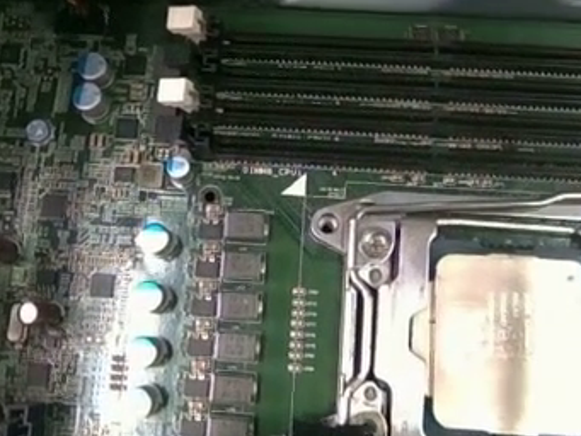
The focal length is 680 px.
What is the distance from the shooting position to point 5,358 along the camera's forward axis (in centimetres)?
18.1

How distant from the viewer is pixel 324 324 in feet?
0.587

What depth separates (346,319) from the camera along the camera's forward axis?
0.575 feet

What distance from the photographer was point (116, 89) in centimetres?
19.4

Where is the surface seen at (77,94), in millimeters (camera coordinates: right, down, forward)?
(-59, -34, 185)

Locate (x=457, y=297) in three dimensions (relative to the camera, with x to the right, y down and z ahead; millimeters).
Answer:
(42, 20, 172)

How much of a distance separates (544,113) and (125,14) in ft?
0.408

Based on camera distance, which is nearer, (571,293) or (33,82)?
(571,293)

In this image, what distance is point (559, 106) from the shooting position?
0.610 feet

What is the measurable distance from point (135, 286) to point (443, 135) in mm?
93

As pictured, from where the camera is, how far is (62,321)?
18.2 cm

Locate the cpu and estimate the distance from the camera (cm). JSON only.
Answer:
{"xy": [515, 348], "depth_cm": 16.8}

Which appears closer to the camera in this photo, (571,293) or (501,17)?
(571,293)

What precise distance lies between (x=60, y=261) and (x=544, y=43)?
149 mm

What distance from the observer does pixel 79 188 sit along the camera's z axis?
7.42 inches

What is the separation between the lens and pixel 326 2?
196 mm

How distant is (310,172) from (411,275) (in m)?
0.039

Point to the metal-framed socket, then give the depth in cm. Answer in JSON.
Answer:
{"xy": [362, 307], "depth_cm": 17.6}
